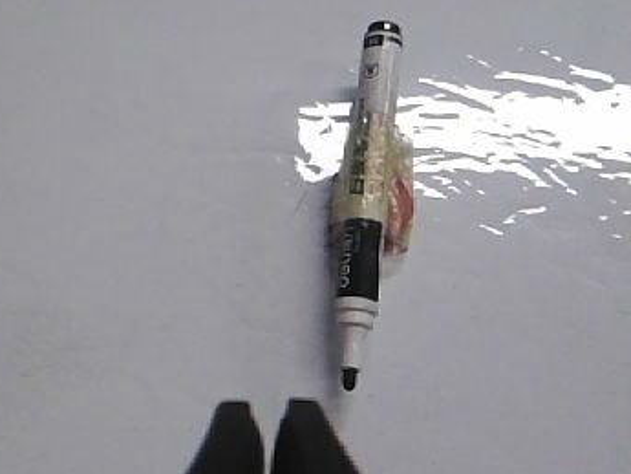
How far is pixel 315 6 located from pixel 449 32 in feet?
0.18

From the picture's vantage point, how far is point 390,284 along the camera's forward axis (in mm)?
324

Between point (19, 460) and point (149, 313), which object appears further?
point (149, 313)

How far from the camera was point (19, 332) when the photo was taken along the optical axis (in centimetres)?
30.8

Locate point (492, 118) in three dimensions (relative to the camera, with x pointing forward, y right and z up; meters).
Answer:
(0.354, 0.069, 0.046)

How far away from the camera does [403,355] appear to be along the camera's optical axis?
314 mm

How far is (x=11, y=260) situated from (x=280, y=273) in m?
0.10

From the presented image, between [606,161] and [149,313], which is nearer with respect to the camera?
[149,313]

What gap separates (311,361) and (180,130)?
0.10 meters

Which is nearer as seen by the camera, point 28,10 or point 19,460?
point 19,460

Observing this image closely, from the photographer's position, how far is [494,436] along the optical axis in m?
0.31

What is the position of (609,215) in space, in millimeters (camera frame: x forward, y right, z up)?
(341, 108, 8)

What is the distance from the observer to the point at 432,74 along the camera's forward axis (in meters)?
0.36

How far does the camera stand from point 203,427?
0.30 meters

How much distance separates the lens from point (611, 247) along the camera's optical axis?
336 mm

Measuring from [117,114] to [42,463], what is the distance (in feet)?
0.43

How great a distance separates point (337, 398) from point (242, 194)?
3.25 inches

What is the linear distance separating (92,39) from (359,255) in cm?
14.5

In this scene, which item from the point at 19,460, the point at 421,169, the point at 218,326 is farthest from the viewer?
the point at 421,169

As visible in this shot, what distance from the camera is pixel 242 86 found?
352mm

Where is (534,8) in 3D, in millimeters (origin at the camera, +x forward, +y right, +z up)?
(375, 90, 94)

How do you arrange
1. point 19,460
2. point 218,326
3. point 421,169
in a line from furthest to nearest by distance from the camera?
point 421,169 → point 218,326 → point 19,460

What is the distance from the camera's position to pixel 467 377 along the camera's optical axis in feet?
1.03
